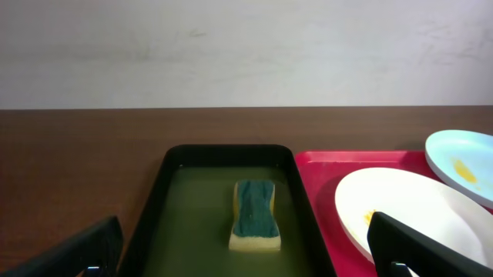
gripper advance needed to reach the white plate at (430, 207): 19 cm
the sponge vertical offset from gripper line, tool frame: Down: 14 cm
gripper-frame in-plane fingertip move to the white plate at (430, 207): Right: 25 cm, then down: 16 cm
